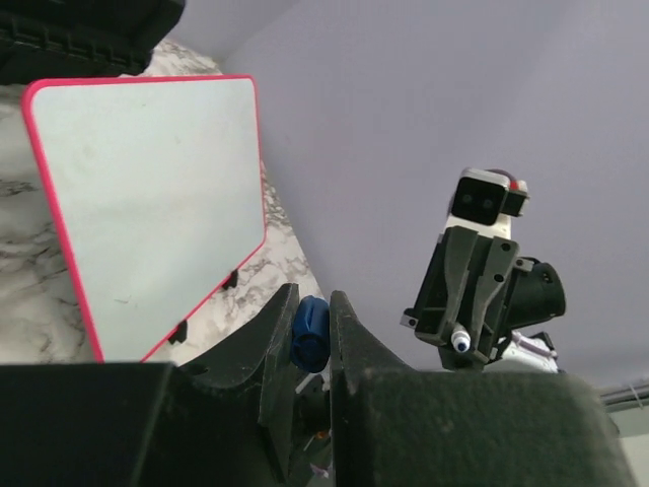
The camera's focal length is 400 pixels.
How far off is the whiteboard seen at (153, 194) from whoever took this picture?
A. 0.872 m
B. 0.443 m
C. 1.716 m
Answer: B. 0.443 m
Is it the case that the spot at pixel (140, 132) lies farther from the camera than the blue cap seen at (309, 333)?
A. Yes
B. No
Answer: A. Yes
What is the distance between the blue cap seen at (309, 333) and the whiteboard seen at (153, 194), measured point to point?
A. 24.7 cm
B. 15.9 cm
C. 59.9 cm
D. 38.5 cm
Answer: D. 38.5 cm
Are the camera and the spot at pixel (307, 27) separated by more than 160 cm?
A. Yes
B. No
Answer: B. No
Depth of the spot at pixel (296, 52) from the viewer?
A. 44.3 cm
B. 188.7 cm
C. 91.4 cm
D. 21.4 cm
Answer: C. 91.4 cm
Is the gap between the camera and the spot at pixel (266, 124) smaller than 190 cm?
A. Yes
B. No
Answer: A. Yes
